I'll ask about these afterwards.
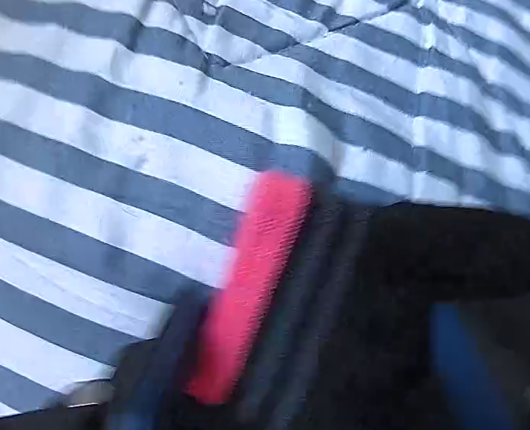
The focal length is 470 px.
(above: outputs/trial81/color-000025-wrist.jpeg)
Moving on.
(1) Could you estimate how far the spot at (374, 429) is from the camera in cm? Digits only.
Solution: 11.6
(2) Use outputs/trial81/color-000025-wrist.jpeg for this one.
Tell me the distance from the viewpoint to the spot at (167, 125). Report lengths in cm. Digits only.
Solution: 12.9
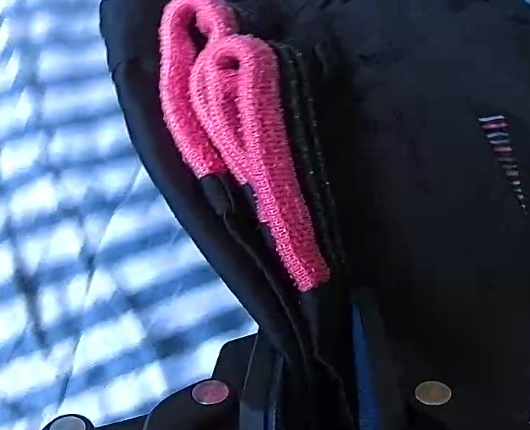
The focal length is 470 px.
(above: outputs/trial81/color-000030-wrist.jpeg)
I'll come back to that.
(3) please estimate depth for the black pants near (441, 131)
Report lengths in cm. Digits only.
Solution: 15.7
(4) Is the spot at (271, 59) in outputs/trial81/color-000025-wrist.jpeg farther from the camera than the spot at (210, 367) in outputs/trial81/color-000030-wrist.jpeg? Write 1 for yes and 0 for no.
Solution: 0
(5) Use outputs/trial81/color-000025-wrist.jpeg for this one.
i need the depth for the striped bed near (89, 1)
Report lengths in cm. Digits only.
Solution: 13.6
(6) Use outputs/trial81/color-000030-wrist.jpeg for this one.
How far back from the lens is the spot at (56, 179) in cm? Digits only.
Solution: 18.9
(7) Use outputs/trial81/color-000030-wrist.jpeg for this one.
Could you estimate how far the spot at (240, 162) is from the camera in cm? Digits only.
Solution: 11.5
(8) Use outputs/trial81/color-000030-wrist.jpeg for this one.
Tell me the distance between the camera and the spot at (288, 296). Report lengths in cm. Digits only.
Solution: 10.8
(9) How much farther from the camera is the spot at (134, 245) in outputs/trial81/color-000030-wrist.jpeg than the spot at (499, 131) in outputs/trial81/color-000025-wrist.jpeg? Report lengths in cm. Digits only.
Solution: 4.2
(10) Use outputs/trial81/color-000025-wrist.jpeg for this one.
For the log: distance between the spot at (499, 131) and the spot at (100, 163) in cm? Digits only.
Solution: 13.2
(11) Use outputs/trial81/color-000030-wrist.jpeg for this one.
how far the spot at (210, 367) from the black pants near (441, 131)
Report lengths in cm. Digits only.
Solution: 12.8
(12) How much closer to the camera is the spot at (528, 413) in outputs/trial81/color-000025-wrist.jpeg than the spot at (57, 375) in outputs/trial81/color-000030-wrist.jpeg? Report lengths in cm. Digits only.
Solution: 9.7
